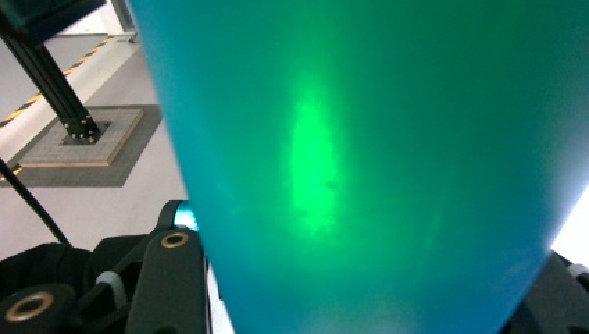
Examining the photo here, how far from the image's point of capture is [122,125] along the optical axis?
1068 mm

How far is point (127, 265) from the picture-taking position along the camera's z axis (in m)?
0.079

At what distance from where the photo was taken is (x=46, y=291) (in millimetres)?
62

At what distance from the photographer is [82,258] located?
0.296m

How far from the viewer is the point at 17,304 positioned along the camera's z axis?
5.9 cm

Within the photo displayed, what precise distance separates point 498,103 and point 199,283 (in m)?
0.067

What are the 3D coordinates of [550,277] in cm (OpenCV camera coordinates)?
(6.2, 2.6, 7.2)

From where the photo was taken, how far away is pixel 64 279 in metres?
0.279

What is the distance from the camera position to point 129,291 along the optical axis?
0.261ft

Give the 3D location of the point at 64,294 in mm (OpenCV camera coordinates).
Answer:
(-47, 26, 62)

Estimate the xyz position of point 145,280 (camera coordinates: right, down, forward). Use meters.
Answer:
(-0.033, 0.025, 0.068)

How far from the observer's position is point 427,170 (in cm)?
4.8

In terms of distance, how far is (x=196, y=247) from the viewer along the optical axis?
0.079 meters
